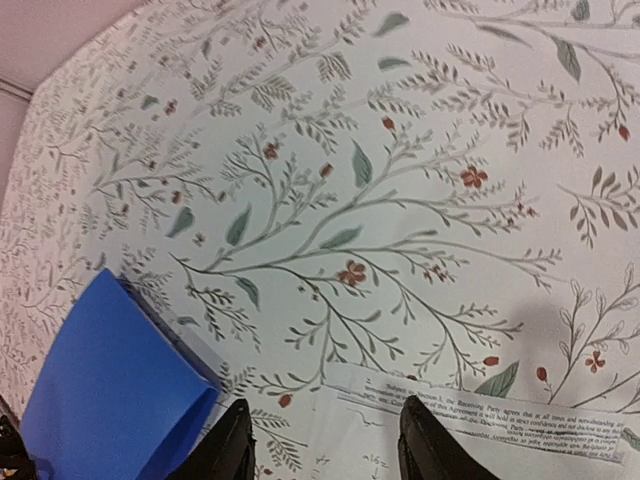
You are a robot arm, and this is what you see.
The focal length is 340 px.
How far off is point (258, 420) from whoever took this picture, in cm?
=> 20.9
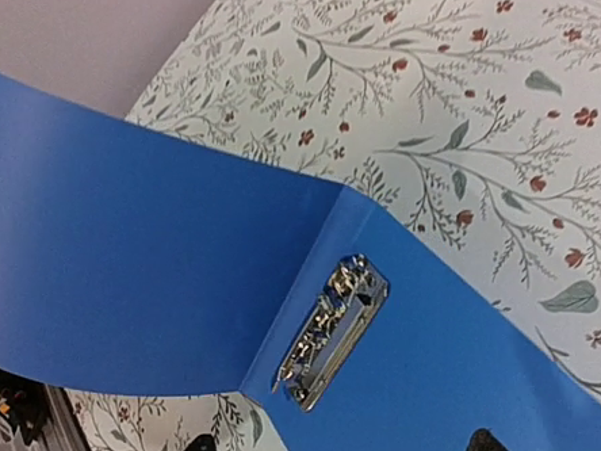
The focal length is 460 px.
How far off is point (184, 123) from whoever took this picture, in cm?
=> 55.2
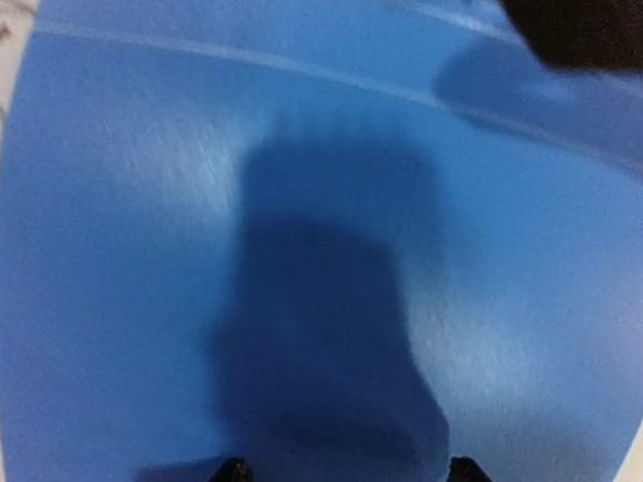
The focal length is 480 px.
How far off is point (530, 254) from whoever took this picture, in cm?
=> 9.8
